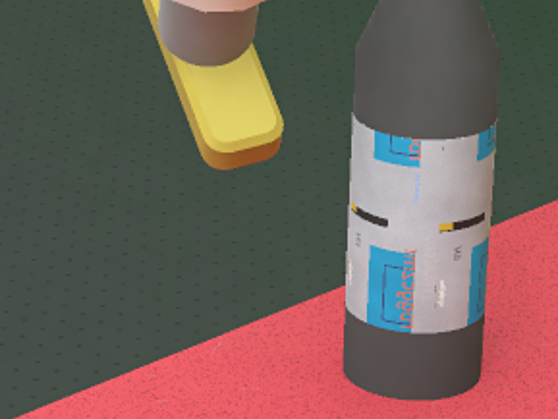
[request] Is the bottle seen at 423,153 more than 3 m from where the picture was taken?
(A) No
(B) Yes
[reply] A
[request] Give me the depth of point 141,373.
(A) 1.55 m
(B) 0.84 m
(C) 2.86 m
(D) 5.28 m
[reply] A
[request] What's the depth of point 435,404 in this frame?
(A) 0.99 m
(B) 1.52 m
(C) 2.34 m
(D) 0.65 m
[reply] B
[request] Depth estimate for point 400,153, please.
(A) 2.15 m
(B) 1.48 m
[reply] B
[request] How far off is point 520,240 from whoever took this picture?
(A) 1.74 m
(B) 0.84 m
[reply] A
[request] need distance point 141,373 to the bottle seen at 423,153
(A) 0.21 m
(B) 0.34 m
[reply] A
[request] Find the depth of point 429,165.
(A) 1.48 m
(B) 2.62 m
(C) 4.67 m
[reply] A
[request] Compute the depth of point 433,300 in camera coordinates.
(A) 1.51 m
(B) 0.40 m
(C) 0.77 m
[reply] A
